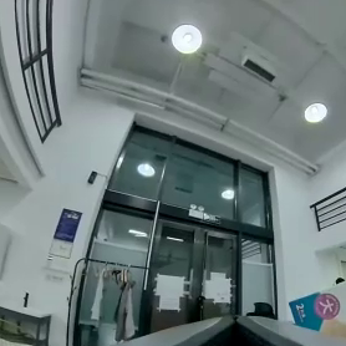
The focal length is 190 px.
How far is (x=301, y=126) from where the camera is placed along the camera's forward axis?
433.8cm

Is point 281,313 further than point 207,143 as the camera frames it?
No

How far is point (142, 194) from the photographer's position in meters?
3.358

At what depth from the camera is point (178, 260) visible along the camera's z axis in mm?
2799

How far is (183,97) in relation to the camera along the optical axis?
182.09 inches

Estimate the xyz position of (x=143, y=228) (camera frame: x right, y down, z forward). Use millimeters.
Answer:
(-489, 857, 3008)

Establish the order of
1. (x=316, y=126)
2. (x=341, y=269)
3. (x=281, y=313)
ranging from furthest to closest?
(x=316, y=126), (x=341, y=269), (x=281, y=313)

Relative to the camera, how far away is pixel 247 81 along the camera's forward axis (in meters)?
3.447

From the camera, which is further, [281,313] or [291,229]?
[291,229]

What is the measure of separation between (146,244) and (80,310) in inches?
52.75

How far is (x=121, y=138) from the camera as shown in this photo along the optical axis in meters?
3.539

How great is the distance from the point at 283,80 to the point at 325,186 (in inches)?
107.25

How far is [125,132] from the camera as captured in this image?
3632 mm

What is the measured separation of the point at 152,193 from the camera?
342.2 cm

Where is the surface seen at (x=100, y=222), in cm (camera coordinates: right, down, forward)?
(-114.2, 70.4, 292.3)

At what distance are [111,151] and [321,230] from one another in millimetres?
4624

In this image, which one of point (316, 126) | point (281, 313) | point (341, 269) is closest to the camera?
point (281, 313)

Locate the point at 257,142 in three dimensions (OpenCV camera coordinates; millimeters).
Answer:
(1850, -768, 4102)

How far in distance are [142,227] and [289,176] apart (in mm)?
3666

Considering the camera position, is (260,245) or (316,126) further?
(316,126)

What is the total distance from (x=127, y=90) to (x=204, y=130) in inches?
68.36

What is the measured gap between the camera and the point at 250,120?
4700 mm

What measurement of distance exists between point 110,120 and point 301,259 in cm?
466.1
